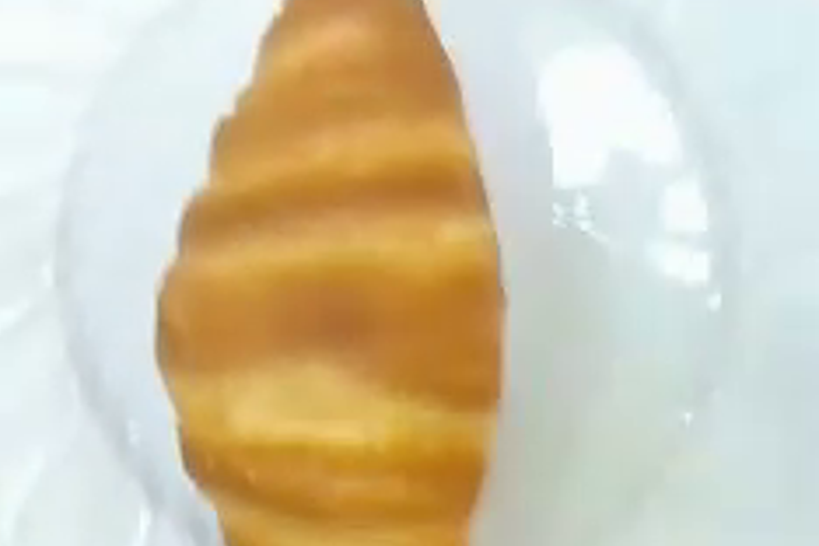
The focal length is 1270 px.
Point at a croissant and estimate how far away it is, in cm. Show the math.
Location: (330, 316)
Edge pixels: (159, 323), (502, 323)
Span in pixels = 502 - 159 = 343 px
Actual span: about 6.5 cm
Depth = focal length * actual span / span in pixels = 1270 * 6.5 / 343 = 24.1 cm
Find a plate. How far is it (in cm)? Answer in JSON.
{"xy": [778, 92], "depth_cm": 25.4}
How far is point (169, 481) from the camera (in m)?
0.270
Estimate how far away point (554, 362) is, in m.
0.264
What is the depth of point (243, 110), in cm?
24.2
